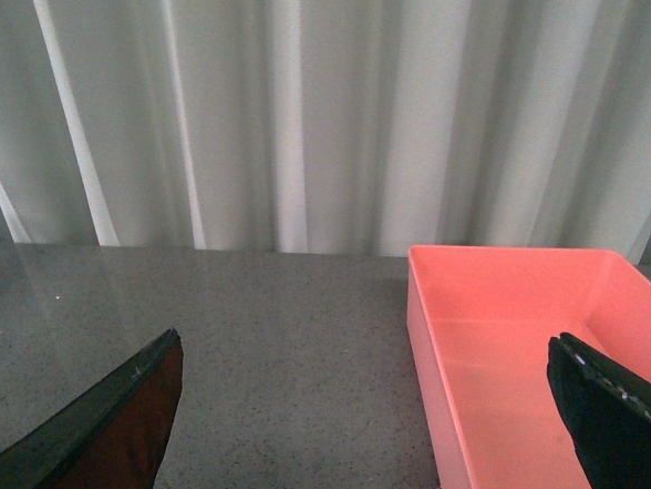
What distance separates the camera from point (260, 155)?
0.677m

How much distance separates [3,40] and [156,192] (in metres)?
0.278

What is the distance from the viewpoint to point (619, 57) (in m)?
0.567

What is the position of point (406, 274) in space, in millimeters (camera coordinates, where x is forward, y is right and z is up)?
(664, 122, -45)

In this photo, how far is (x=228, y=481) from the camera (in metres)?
0.377

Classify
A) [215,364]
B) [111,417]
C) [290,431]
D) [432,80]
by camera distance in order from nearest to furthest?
[111,417] < [290,431] < [215,364] < [432,80]

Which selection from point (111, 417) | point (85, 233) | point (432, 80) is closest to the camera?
point (111, 417)

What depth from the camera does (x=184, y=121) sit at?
60.8 centimetres

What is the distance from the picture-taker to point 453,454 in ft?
1.057

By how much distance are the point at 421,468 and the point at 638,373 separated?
26.5cm

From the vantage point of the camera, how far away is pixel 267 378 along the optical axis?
48.1cm

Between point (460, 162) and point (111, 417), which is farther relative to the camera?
point (460, 162)

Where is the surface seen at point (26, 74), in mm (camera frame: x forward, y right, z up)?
(611, -422, 239)

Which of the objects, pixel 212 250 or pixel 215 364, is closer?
pixel 215 364

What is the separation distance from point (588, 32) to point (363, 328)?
0.452 meters

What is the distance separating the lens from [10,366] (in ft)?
1.613

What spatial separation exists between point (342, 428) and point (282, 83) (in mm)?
432

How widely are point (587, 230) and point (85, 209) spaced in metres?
0.810

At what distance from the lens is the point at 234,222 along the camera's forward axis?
72.0cm

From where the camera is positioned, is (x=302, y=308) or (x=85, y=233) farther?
(x=85, y=233)

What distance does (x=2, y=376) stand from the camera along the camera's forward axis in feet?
1.575

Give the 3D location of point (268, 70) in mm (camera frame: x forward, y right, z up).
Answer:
(600, -78, 238)

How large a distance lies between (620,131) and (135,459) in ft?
2.372
